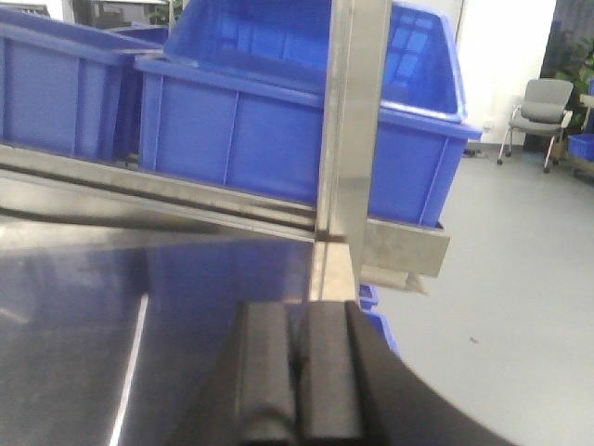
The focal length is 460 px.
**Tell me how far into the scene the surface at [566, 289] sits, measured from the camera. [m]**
Depth: 2.176 meters.

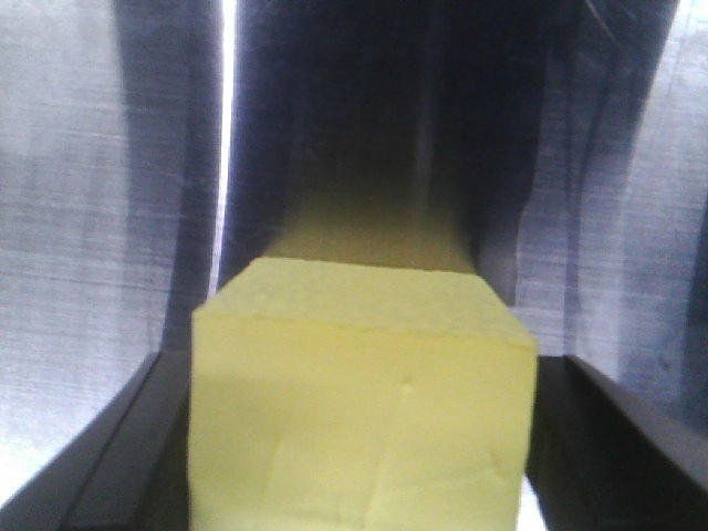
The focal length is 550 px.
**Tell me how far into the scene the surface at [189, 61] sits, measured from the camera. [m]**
Depth: 0.140 meters.

